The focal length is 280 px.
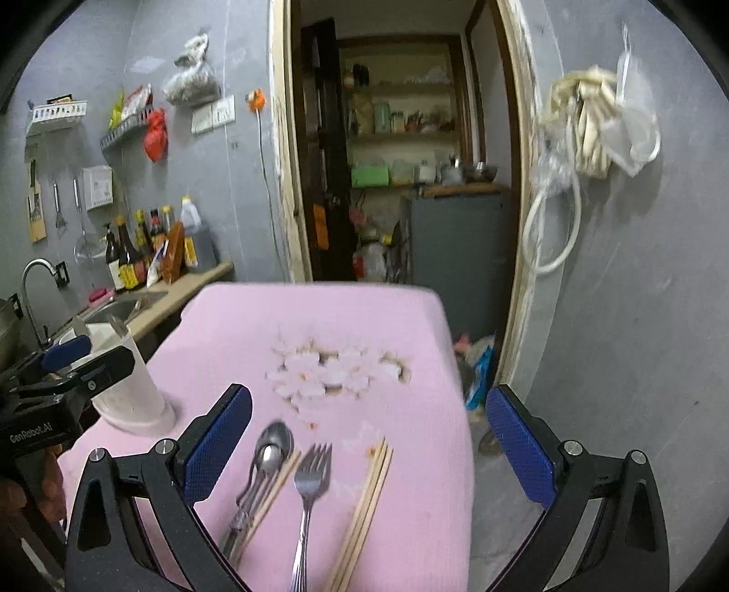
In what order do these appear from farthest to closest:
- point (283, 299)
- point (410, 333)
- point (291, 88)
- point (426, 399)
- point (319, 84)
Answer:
point (319, 84) → point (291, 88) → point (283, 299) → point (410, 333) → point (426, 399)

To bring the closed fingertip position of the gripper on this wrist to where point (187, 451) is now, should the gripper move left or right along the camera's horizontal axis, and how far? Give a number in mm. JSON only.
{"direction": "left", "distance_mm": 53}

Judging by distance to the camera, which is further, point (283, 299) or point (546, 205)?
point (546, 205)

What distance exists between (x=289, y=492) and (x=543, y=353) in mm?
943

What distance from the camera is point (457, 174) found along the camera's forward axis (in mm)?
1208

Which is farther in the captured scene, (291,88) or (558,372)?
(558,372)

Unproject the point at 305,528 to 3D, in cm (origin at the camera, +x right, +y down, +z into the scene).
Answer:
(-4.8, 17.5, 16.7)

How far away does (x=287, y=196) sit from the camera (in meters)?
0.750

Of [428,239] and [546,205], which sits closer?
[546,205]

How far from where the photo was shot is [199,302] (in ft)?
1.663

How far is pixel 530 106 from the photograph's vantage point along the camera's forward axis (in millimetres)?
526

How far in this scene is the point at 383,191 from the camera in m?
1.942

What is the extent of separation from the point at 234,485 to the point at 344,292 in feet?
1.278

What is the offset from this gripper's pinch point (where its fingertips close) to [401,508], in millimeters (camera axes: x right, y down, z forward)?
(27, 126, 53)

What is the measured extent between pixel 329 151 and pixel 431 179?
2.449ft

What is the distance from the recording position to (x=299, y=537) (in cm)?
15.9

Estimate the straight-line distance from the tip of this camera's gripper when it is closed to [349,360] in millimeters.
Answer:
252

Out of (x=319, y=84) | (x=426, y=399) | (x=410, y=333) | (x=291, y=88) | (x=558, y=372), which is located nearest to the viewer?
(x=426, y=399)

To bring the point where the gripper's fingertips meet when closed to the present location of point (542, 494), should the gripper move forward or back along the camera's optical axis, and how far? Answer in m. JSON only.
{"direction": "back", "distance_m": 0.075}

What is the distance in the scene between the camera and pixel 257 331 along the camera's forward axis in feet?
1.483

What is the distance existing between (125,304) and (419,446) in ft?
3.084

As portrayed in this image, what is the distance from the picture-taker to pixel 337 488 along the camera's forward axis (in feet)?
0.664

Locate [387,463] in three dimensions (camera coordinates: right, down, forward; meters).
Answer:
(0.019, 0.141, 0.224)

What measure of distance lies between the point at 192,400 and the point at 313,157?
1.431 meters

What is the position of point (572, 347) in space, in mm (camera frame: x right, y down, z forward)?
(597, 118, 645)

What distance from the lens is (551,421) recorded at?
720 millimetres

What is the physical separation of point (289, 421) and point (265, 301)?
0.293 m
